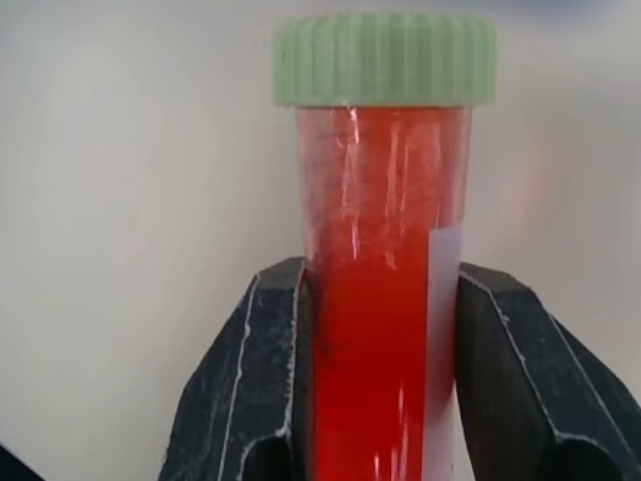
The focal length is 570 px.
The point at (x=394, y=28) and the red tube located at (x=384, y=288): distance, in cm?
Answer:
3.7 cm
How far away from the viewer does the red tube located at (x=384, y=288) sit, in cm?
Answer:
8.4 cm
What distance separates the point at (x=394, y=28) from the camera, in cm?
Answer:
7.5 cm
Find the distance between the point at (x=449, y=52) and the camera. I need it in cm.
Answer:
7.8 cm
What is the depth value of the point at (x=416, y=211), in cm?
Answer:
8.2 cm
